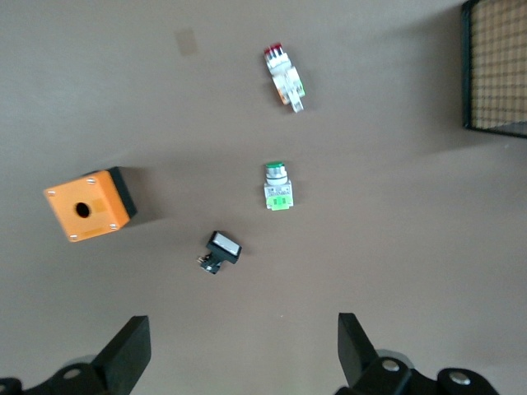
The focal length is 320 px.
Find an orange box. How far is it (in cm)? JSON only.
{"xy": [92, 206], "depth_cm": 40.6}
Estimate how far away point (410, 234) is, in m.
0.484
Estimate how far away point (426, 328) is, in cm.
54.0
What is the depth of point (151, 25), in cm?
39.6
